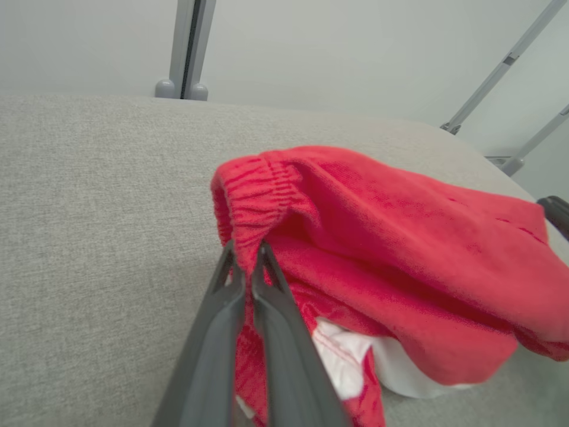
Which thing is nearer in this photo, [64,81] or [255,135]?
[255,135]

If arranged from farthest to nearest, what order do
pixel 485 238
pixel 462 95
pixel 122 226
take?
pixel 462 95 > pixel 122 226 > pixel 485 238

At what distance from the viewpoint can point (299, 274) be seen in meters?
0.121

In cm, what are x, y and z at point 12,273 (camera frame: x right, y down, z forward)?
(-13.7, 3.0, 13.0)

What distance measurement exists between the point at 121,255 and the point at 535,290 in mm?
214

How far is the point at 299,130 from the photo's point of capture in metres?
0.363

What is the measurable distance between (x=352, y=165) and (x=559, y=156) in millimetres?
1319

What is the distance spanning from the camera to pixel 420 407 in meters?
0.172

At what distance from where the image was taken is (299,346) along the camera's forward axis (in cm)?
6.4

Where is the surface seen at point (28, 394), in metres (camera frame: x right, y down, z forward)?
(-0.105, 0.075, 0.103)

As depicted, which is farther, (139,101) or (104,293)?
(139,101)

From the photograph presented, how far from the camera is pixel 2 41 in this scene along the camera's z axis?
0.414 meters

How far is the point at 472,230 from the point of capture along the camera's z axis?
13.5 centimetres

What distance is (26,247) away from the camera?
0.463 ft

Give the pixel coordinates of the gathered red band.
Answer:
(254, 208)

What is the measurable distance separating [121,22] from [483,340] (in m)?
0.640

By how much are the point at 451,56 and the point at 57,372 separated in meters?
1.149

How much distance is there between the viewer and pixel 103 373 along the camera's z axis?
11.9 cm
